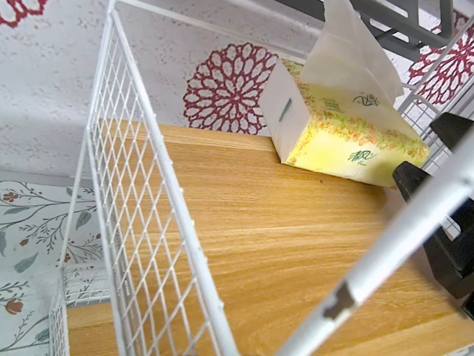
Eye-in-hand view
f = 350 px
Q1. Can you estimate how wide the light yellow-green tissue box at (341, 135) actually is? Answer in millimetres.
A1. I'd say 66 millimetres.

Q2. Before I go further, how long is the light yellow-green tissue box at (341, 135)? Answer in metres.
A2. Best guess, 0.131 metres.

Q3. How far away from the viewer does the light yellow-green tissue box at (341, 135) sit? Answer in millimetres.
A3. I'd estimate 241 millimetres.

